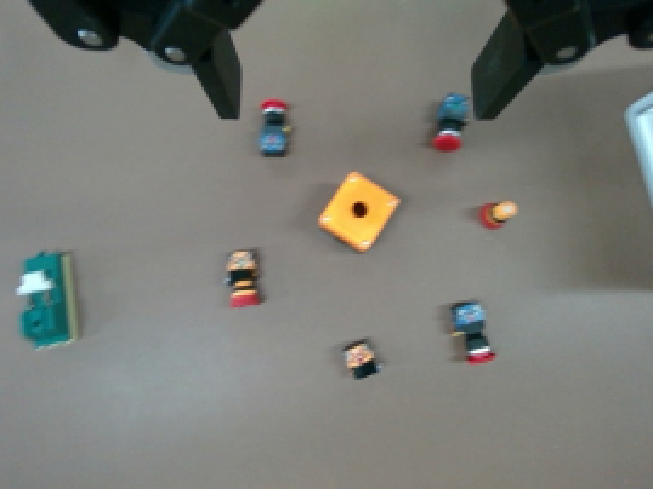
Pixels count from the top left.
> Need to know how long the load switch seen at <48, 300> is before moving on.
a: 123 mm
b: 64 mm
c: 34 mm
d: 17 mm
a
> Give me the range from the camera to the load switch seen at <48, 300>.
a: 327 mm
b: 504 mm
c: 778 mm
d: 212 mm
b
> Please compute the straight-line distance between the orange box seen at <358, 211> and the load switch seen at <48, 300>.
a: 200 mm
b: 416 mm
b
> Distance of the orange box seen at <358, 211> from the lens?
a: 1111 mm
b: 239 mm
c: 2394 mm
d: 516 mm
d
